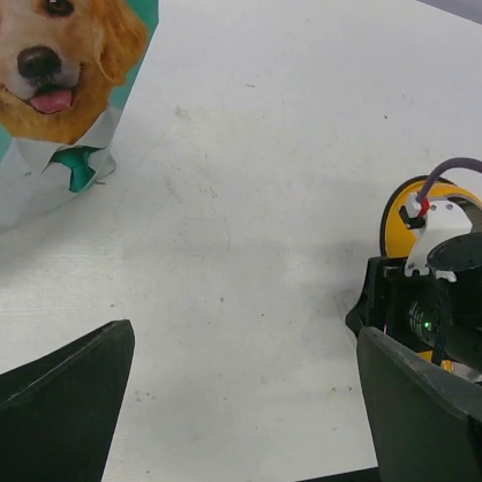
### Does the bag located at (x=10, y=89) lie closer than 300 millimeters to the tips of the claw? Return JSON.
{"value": true}

